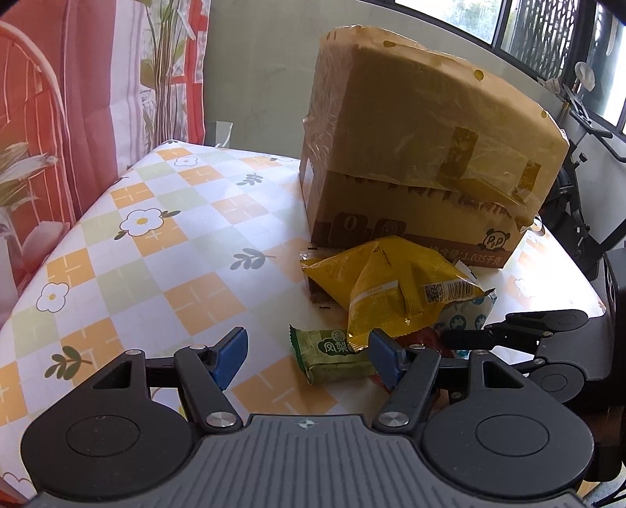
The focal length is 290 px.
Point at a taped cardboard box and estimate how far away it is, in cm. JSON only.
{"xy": [411, 156], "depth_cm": 24.3}
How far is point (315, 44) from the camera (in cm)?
106.2
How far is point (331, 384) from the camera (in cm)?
21.0
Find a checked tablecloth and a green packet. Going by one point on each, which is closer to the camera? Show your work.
Checked tablecloth: at (156, 254), depth ~ 27.4 cm
Green packet: at (336, 351), depth ~ 21.3 cm
Depths: 21.3 < 27.4
Closer to the camera: green packet
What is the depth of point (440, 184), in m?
0.26
